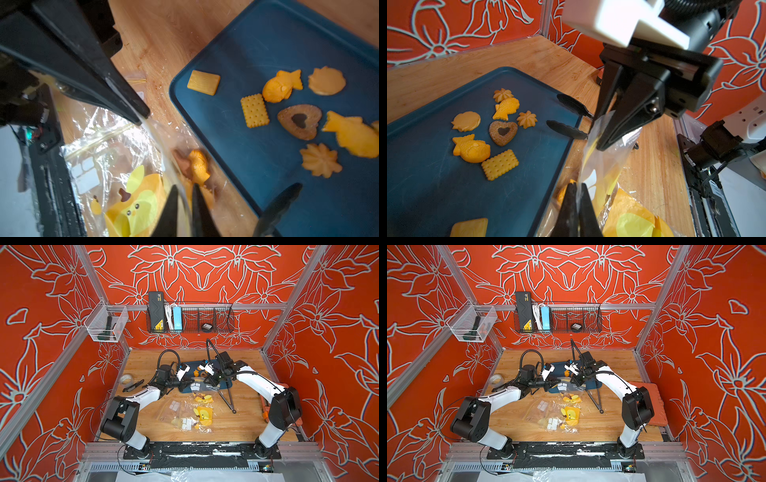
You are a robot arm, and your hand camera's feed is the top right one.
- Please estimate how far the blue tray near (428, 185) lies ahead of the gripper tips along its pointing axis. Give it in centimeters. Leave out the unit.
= 5.9
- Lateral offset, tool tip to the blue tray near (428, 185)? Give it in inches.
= left 8.1
